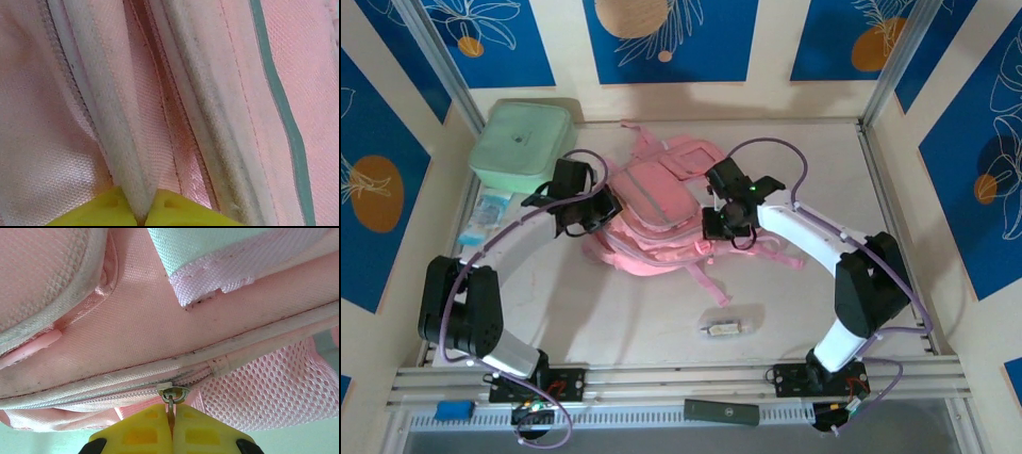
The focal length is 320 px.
**Question:** How far across, left or right, is the raised fabric ridge at (122,165) from the jaws? Reply in plain English.
**Answer:** Compared with the fingertips, the raised fabric ridge at (122,165) sits off to the side by 0.5cm left.

**Question:** How far from the camera would you say the raised fabric ridge at (122,165) is? Reply in plain English.
**Answer:** The raised fabric ridge at (122,165) appears at a camera distance of 7.6cm.

**Question:** Robot, how far up or down in your own frame do you need to shift to line up with the raised fabric ridge at (122,165)? Reply in plain English.
**Answer:** The vertical component of the raised fabric ridge at (122,165)'s offset from the gripper axis, in the wrist image, is 2.2cm up.

